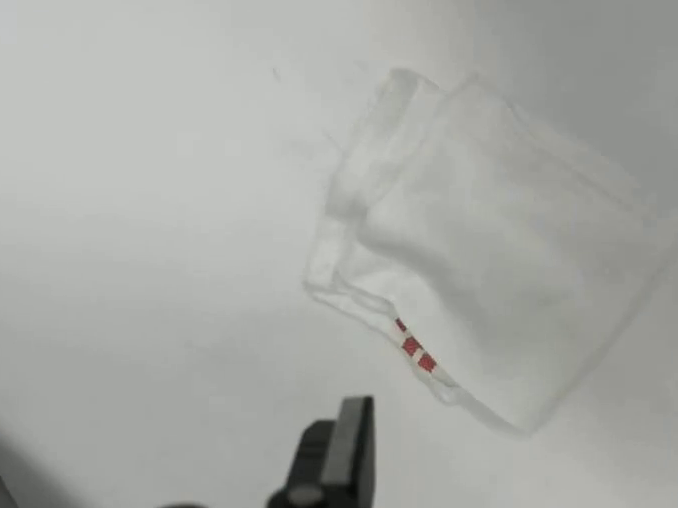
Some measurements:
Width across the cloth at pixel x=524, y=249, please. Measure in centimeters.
Roughly 19 cm.
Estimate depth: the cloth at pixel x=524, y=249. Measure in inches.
It's about 16 in away.
